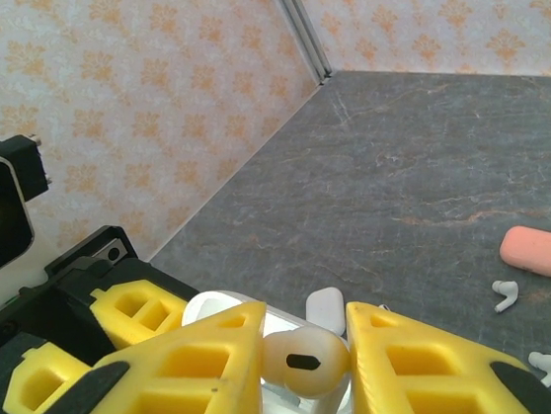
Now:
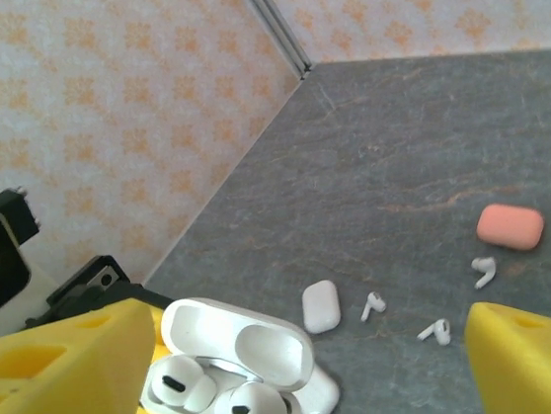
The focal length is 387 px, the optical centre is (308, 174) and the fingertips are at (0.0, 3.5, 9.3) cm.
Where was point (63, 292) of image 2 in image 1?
[65, 263]
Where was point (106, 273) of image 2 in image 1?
[114, 246]
